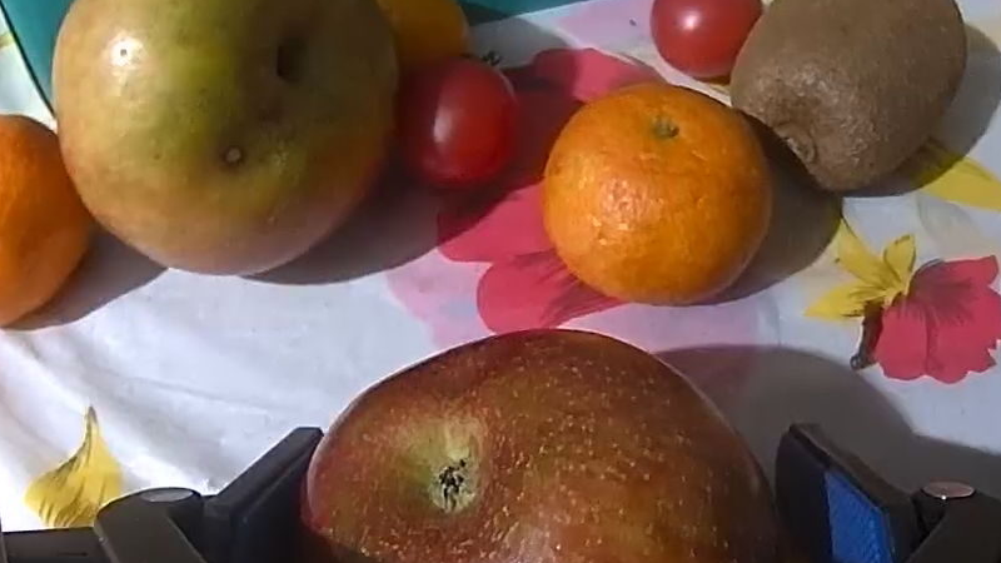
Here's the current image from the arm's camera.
In this photo, which edge of the brown kiwi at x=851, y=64 faces toward the orange at x=657, y=183: right or left?
A: left
B: right
A
A crop window is centered on the orange at x=657, y=183. To re-center it on the brown kiwi, which way should it slide, right or left?
A: right
B: left
A
